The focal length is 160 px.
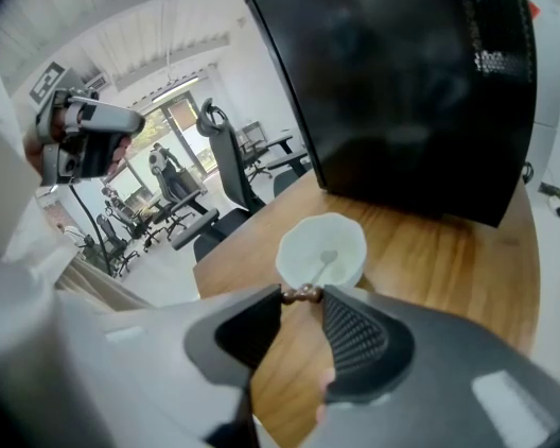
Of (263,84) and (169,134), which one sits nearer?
(263,84)

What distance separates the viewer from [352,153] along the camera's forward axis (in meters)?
0.243

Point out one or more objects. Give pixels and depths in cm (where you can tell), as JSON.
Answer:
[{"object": "spoon", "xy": [326, 259]}, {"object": "cup", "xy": [351, 242], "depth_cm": 17.8}, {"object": "table", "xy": [437, 263], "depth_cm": 15.7}]

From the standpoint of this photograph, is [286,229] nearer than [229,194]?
Yes

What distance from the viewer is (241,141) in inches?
140.47

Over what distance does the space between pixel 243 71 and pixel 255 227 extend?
3732mm

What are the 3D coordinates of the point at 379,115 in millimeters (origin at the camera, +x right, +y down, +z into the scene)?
(131, -146, 161)

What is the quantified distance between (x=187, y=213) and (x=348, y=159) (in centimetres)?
358.8

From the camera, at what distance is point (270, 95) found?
7.928 ft

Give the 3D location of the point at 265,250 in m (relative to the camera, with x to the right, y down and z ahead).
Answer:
(-0.031, 0.055, 0.341)

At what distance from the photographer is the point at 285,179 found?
126.3cm

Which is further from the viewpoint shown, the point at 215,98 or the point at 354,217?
the point at 215,98

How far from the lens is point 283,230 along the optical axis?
14.08 inches

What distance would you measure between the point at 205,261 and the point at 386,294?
408mm

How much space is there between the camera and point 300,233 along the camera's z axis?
218 mm

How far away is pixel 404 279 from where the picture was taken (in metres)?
0.172

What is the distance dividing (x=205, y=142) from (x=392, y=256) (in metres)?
5.148

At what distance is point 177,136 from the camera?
12.047ft
